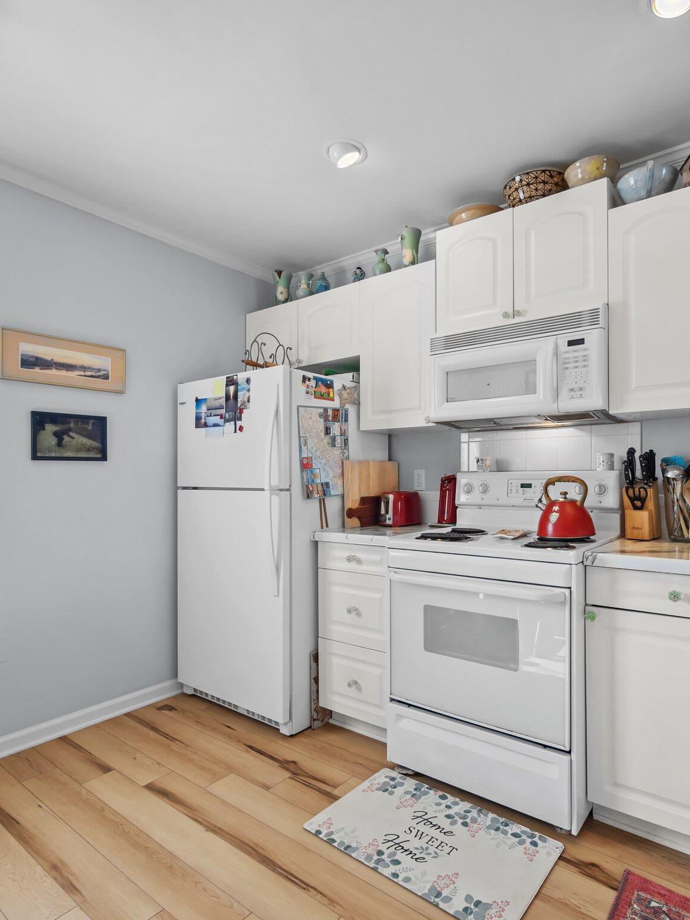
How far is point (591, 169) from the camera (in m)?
1.98
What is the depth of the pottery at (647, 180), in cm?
191.3
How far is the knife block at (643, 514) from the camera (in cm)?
197.4
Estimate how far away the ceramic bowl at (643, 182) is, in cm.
191.3
